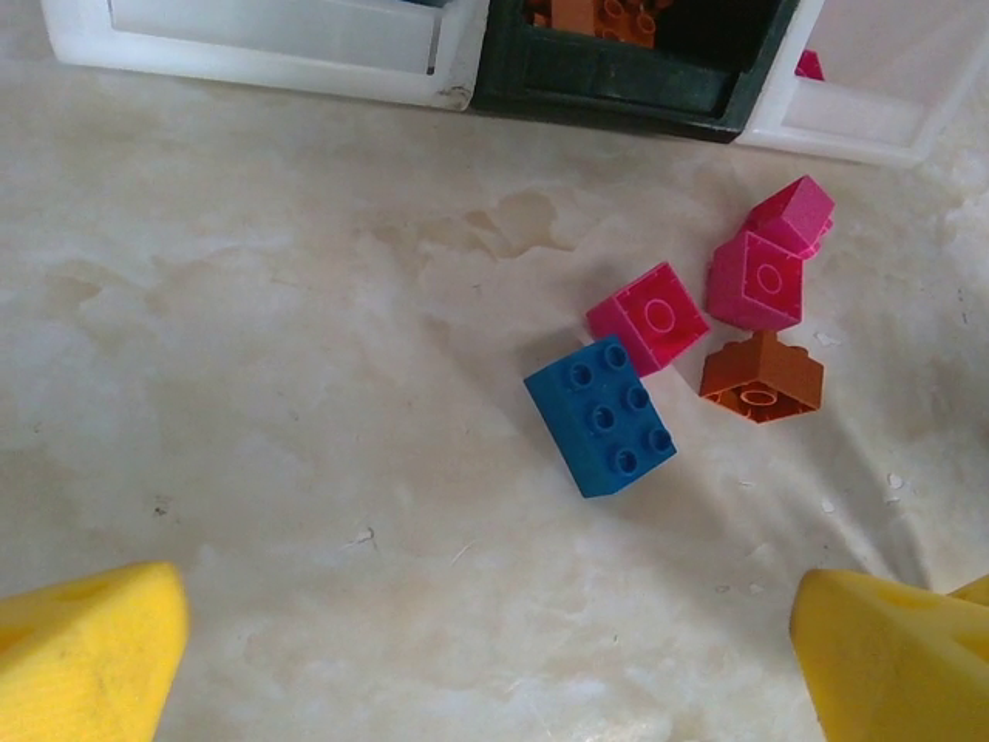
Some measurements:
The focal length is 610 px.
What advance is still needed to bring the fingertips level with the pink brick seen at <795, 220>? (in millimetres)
That'd be 185 mm.
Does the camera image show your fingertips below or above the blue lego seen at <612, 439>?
In the camera image, the fingertips are below the blue lego seen at <612, 439>.
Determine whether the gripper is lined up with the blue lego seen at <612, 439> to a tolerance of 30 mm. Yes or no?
no
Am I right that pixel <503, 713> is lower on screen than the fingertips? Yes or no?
Yes.
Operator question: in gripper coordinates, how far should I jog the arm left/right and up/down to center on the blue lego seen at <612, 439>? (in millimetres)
Go 41 mm right and 36 mm down.
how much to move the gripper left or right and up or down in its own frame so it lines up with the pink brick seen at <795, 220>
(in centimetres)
It's 12.7 cm right and 2.0 cm up.
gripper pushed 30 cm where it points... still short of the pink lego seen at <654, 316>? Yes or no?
no
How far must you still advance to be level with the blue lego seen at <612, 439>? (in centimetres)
It's 10.5 cm.
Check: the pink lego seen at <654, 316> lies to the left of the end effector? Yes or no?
no
